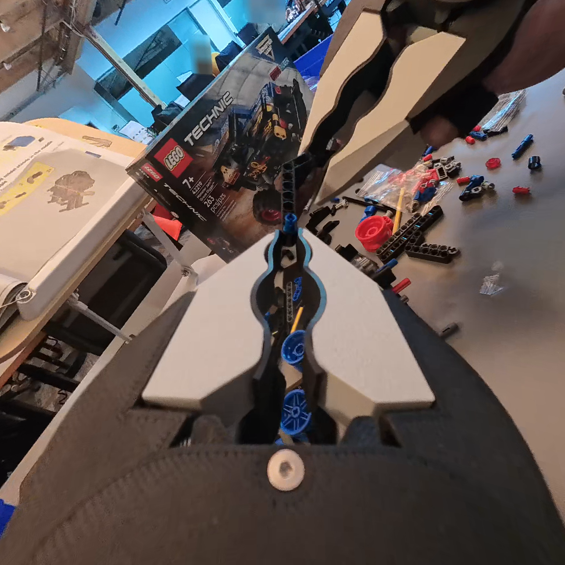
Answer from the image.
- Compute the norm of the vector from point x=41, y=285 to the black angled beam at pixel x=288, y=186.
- 278 mm
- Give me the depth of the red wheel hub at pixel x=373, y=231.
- 284 mm
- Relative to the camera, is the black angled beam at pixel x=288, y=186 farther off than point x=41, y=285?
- no
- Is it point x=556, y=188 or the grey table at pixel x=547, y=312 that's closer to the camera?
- the grey table at pixel x=547, y=312
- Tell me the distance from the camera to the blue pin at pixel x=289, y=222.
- 133 mm
